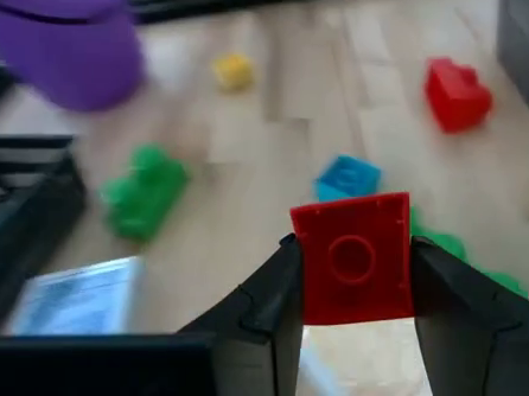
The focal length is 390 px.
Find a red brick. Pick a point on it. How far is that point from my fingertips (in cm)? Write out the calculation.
Where the fingertips would meet: pixel (358, 253), depth: about 11.0 cm
Red brick: pixel (352, 257), depth: about 9.6 cm
Forward = object depth - fingertip depth = 9.6 - 11.0 = -1.4 cm
Right of the fingertips: about -0.3 cm
Down from the fingertips: about -0.1 cm
Straight-line distance = sqrt(forward^2 + right^2 + down^2) = sqrt((-1.4)^2 + (-0.3)^2 + (-0.1)^2) = 1.4 cm
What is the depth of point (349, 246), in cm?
9.6
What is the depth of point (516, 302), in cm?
6.8
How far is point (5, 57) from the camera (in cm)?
34.3
